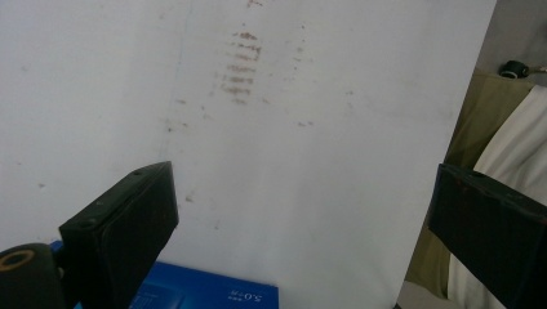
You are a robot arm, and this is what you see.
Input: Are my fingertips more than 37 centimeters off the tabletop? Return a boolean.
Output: false
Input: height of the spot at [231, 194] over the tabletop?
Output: It's 0.0 centimeters up.
